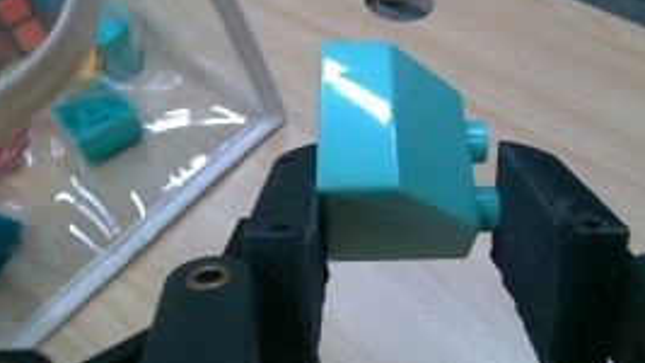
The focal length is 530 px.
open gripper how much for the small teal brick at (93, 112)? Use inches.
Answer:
1.3 inches
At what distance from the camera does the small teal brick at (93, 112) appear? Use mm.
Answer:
266 millimeters
